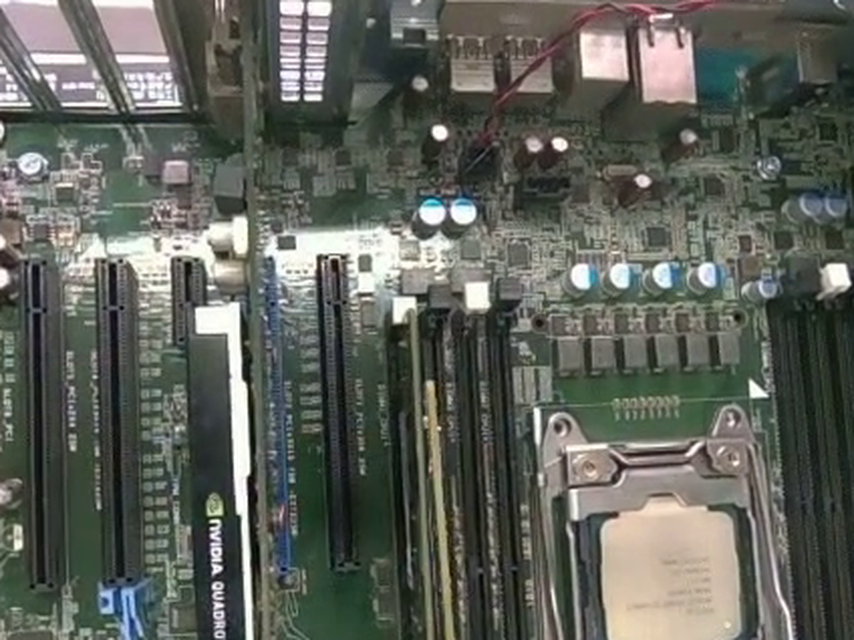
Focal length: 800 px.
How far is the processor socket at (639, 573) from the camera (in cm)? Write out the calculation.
Actual size ≈ 7.7 cm
Edge pixels: (536, 574), (780, 572)
Apparent size = √((780 − 536)² + (574 − 572)²) = 244 px
Distance from the camera = focal length × actual size / apparent size = 800 × 7.7 / 244 = 25.2 cm
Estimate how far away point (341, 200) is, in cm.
23.9
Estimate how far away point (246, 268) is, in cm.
17.0
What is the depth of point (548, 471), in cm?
24.0
